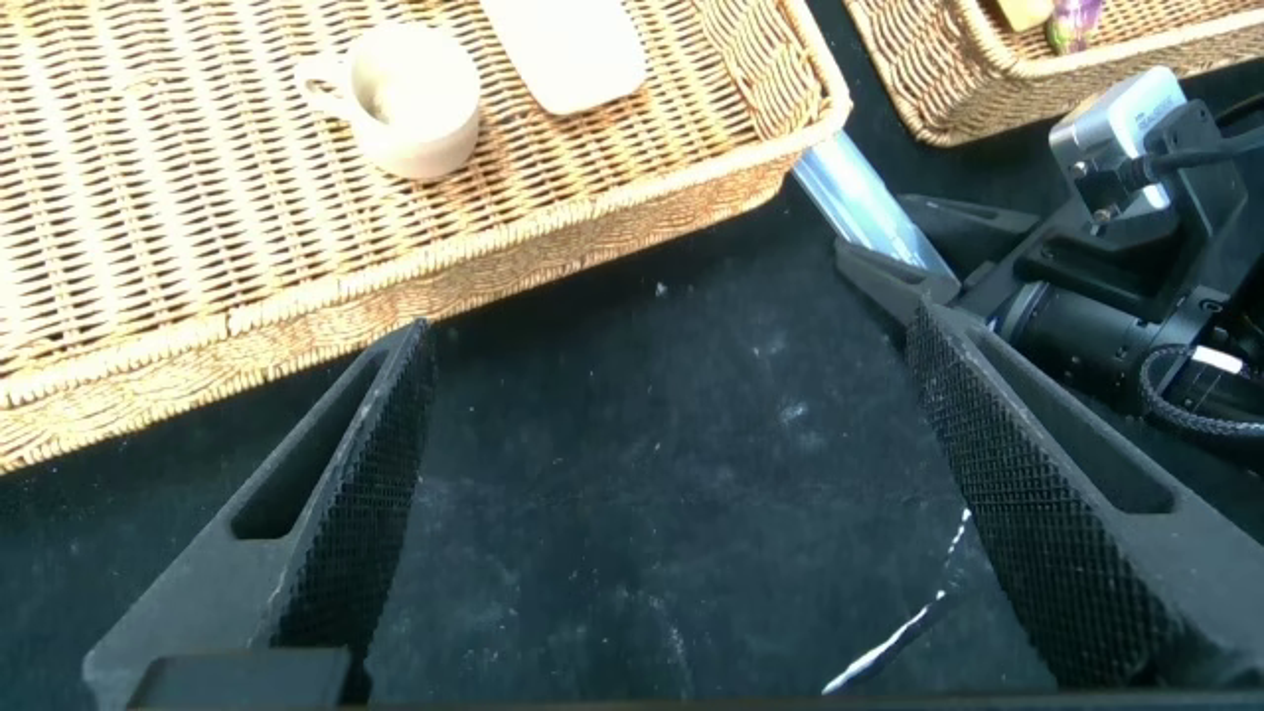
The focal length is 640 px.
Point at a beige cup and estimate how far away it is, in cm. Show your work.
Location: (397, 87)
Opposite edges: (356, 139), (453, 38)
Apparent span = √((453 - 356)² + (139 - 38)²) = 140 px
Real span ≈ 5.9 cm
Depth = focal length · real span / apparent span = 640 · 5.9 / 140 = 27.0 cm
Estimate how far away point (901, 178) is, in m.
0.369
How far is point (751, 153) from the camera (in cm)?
26.9
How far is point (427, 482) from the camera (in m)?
0.267
